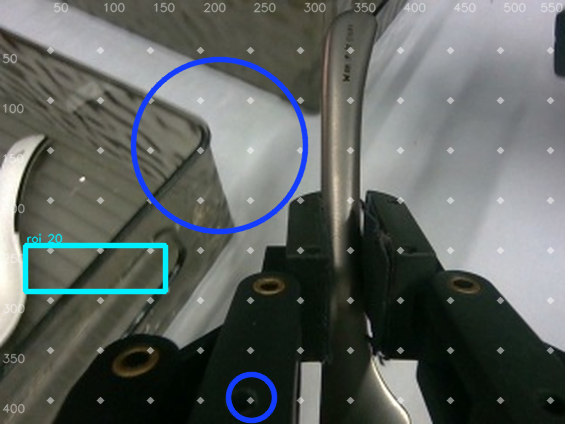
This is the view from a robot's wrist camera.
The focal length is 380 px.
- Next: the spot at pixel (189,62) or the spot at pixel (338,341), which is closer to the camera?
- The spot at pixel (338,341).
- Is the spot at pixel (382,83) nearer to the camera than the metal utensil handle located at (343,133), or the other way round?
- The metal utensil handle located at (343,133).
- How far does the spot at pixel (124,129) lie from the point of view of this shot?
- 0.189 m.
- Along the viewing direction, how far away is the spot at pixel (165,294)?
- 0.161 m.
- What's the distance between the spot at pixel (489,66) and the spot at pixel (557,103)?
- 0.050 m.
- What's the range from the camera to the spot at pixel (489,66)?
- 0.255 m.
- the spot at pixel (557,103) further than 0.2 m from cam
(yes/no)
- Yes.
